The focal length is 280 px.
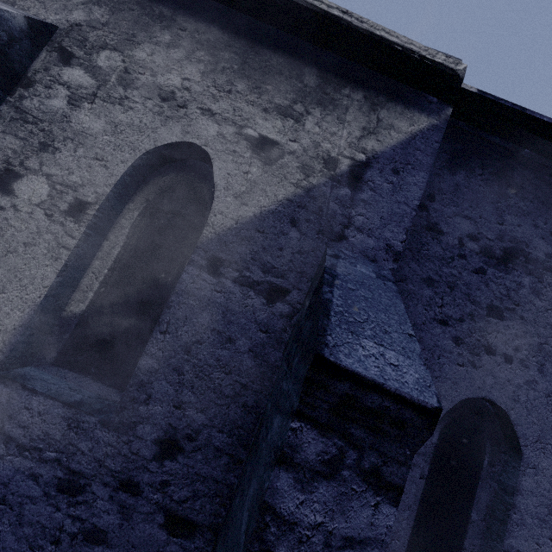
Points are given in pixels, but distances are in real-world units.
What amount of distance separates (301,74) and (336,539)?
397 centimetres

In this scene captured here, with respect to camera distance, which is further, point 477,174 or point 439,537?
point 477,174

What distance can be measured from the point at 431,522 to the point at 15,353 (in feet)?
14.6

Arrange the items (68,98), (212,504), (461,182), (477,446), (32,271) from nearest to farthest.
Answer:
(212,504)
(32,271)
(68,98)
(477,446)
(461,182)

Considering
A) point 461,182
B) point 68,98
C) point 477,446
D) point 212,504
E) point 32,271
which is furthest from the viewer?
point 461,182

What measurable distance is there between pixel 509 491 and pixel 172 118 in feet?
17.4

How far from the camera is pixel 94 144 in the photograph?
2.81 metres

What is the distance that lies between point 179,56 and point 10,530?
4.65 meters

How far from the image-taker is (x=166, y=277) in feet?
9.74

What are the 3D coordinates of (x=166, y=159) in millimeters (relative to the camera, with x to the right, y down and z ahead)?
(-1221, -1308, 3090)

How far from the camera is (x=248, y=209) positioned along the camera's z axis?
2.80m

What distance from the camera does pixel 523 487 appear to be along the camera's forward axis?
113 inches

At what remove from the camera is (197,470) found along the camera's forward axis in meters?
2.36

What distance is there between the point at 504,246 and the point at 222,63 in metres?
3.91

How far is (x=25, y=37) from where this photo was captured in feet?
9.09

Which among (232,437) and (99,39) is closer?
(232,437)

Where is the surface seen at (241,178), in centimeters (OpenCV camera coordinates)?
(-35, -100, 285)

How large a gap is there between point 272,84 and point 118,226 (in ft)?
7.61

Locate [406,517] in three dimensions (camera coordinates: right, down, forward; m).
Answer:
(1.30, 2.40, 2.74)

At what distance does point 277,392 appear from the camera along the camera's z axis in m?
2.14

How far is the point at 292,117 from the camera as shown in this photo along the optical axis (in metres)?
3.02

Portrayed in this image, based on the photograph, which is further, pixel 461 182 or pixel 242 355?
pixel 461 182

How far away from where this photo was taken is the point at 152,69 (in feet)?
9.86
